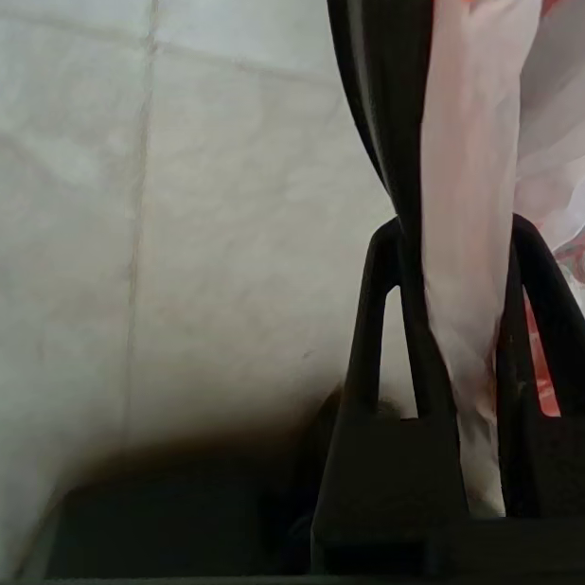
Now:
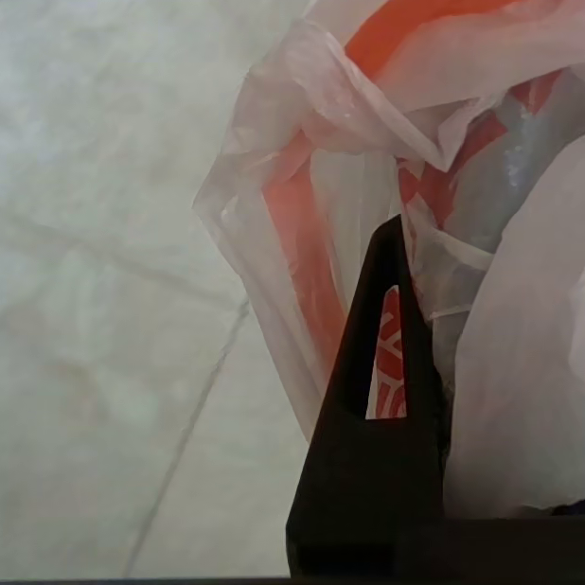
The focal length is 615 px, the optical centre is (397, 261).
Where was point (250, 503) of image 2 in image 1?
[222, 240]
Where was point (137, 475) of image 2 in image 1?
[106, 233]
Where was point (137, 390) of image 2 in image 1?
[73, 150]
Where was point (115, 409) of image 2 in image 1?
[59, 173]
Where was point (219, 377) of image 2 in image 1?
[149, 121]
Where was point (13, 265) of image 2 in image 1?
out of view
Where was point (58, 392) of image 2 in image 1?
out of view
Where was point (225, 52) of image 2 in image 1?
out of view
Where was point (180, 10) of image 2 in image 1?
out of view
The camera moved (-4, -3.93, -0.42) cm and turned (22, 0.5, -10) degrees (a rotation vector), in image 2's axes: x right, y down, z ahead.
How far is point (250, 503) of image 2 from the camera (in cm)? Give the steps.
In image 1: (222, 240)
Lens distortion: small
Without the rotation = (222, 240) rotated by (-22, -0.5, 10) degrees = (192, 451)
Shift in x = 192 - 250 = -58 px
Pixels from centre = 192 - 397 = -205 px
Depth = (focal length * move right - pixels from centre * move ahead) / shift = (615 * (-4) - (-205) * (-0.42)) / (-58) = (-2460 - 86.1) / (-58) = -2546.1 / (-58) = 43.9 cm
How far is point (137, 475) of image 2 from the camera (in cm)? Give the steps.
In image 1: (106, 233)
Lens distortion: small
Without the rotation = (106, 233) rotated by (-22, -0.5, 10) degrees = (75, 421)
Shift in x = 75 - 137 = -62 px
Pixels from centre = 75 - 397 = -322 px
Depth = (focal length * move right - pixels from centre * move ahead) / shift = (615 * (-4) - (-322) * (-0.42)) / (-62) = (-2460 - 135.24) / (-62) = -2595.24 / (-62) = 41.9 cm
